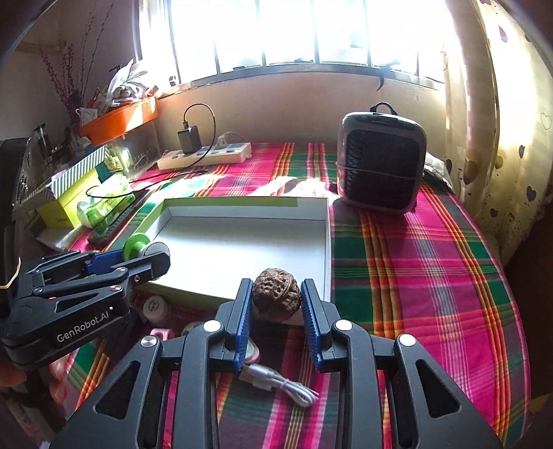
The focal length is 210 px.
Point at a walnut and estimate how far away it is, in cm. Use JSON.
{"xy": [277, 298], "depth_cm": 10.4}
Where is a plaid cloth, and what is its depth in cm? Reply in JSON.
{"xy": [421, 273], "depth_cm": 19.1}
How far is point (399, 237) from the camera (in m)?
0.236
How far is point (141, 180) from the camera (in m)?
0.469
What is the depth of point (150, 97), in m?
0.472
